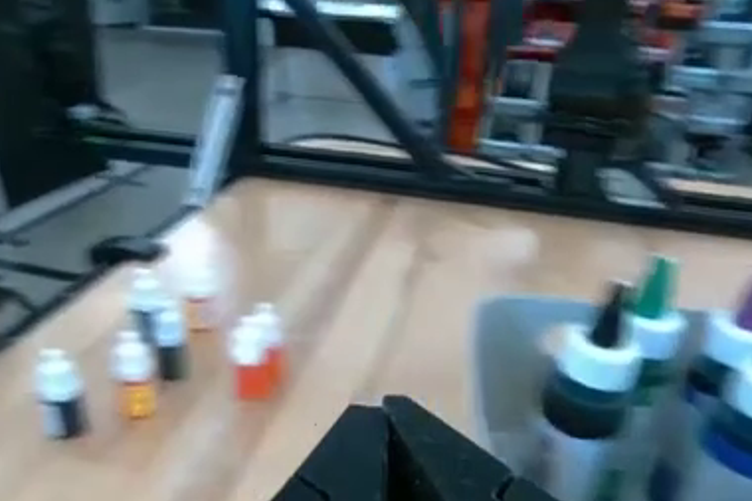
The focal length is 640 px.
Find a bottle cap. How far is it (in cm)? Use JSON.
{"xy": [129, 359], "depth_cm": 33.4}
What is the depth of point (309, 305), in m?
0.464
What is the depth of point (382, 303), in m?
0.470
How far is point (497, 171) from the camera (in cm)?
68.8
